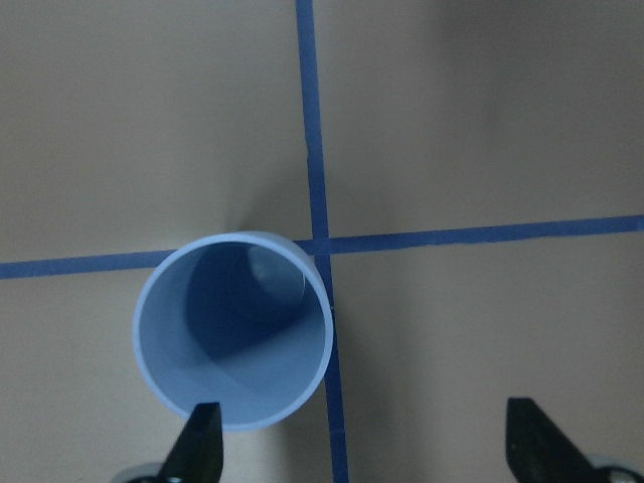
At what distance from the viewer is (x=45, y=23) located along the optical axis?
0.892 ft

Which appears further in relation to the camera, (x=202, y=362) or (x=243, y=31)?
(x=243, y=31)

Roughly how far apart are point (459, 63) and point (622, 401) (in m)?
0.235

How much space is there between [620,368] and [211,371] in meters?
0.251

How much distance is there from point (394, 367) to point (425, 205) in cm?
10.3

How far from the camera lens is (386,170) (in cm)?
27.9

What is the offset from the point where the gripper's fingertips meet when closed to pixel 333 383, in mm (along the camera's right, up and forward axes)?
(-7, -31, 133)

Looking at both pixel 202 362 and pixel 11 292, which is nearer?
pixel 202 362

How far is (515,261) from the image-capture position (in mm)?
286

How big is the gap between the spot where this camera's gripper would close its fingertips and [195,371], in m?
0.087

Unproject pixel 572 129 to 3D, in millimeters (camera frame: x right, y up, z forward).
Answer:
(147, 68, 277)

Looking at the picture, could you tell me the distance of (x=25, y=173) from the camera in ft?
0.920

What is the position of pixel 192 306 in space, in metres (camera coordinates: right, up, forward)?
(-0.067, -0.032, 0.236)

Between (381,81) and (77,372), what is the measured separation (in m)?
0.260

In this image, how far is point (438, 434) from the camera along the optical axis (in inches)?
11.71

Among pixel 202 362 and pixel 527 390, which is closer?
pixel 202 362

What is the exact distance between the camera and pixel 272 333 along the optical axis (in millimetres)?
274

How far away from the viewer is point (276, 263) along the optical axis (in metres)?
0.284

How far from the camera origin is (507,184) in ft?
0.919

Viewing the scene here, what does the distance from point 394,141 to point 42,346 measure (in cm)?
25.3

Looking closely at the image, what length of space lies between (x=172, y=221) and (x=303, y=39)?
0.133 meters

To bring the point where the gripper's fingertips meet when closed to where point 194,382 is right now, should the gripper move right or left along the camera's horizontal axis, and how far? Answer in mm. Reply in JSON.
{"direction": "left", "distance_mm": 69}

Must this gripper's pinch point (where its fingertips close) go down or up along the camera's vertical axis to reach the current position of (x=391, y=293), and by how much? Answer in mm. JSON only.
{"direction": "up", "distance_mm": 27}

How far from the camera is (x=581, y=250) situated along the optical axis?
0.935 ft

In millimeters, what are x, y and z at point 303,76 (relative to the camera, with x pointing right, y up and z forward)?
(-13, 98, 274)
